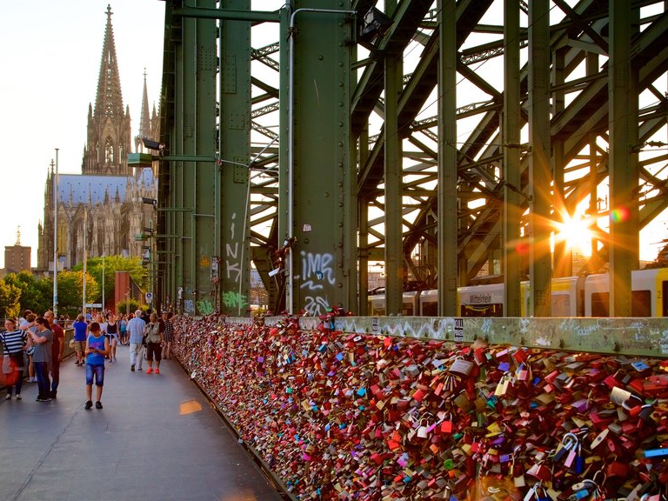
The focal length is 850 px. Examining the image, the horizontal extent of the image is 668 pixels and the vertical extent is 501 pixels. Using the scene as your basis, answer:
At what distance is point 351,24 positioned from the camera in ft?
41.9

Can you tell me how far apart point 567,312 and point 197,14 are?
1205cm

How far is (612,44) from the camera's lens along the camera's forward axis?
37.3ft

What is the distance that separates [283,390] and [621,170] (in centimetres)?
611

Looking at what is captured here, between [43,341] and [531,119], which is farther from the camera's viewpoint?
[43,341]

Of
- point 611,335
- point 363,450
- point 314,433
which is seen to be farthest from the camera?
point 314,433

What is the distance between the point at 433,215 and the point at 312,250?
2074cm

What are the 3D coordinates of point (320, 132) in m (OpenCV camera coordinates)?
(-0.20, -1.77, 12.77)

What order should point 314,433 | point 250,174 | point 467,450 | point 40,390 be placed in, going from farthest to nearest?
point 250,174 > point 40,390 > point 314,433 > point 467,450

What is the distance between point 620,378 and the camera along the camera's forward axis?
2734mm

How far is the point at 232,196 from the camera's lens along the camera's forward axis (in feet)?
73.5

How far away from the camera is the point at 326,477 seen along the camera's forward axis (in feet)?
20.9

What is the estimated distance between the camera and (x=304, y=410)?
285 inches

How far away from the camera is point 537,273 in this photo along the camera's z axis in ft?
40.8

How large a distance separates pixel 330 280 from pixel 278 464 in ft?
15.1

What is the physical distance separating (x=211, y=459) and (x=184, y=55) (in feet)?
80.3

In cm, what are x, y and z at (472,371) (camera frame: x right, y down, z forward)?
(61, 53, 376)

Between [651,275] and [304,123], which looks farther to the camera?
[651,275]

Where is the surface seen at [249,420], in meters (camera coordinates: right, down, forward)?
(-1.04, 2.09, 10.44)

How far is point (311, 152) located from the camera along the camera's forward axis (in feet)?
41.7

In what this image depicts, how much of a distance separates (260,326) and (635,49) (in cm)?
1278

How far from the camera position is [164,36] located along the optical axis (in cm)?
3361
